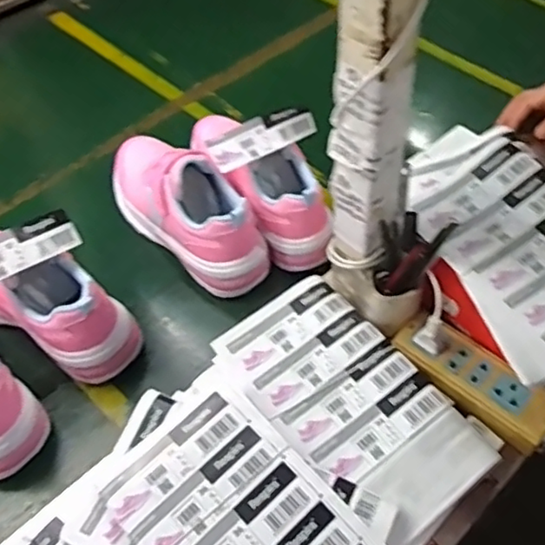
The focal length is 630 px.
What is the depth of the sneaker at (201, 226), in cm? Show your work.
Edges: (122, 144), (260, 282)
Physical size across the line of sight ≈ 22.1 cm
Apparent size = √((260 − 122)² + (282 − 144)²) = 195 px
Depth = focal length × physical size ÷ apparent size = 630 × 22.1 ÷ 195 = 71.4 cm
